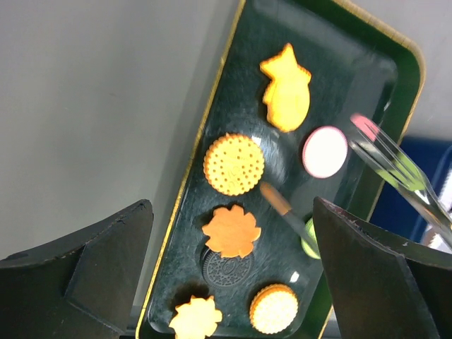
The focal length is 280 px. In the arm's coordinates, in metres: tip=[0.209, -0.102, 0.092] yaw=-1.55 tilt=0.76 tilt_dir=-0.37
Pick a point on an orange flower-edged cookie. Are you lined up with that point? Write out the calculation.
Orange flower-edged cookie: pixel (233, 231)
Going straight down, the gripper lands at: (199, 178)
Error right in the picture ≈ 0.022 m
Error up in the picture ≈ -0.041 m
Picture right, in the arm's axes = (cos(yaw), sin(yaw)) = (cos(-1.55), sin(-1.55)) = (0.021, -1.000)
Picture up, in the arm's axes = (-sin(yaw), cos(yaw)) = (1.000, 0.021)
Move = error right × picture right + error up × picture up = 0.022 × (0.021, -1.000) + (-0.041) × (1.000, 0.021) = (-0.041, -0.023) m
New position = tip + move = (0.209, -0.102) + (-0.041, -0.023) = (0.168, -0.125) m
Length of the move = √((-0.041)² + (-0.023)²) = 0.047 m
Lined up (within 0.02 m)? 0.047 ≥ 0.02, so no
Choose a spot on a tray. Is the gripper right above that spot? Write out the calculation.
Tray: pixel (366, 68)
Going straight down, the gripper lands at: (199, 178)
Error right in the picture ≈ 0.155 m
Error up in the picture ≈ 0.090 m
Picture right, in the arm's axes = (cos(yaw), sin(yaw)) = (cos(-1.55), sin(-1.55)) = (0.021, -1.000)
Picture up, in the arm's axes = (-sin(yaw), cos(yaw)) = (1.000, 0.021)
Move = error right × picture right + error up × picture up = 0.155 × (0.021, -1.000) + 0.090 × (1.000, 0.021) = (0.093, -0.153) m
New position = tip + move = (0.209, -0.102) + (0.093, -0.153) = (0.302, -0.255) m
Length of the move = √(0.093² + (-0.153)²) = 0.179 m
Lined up (within 0.02 m)? 0.179 ≥ 0.02, so no
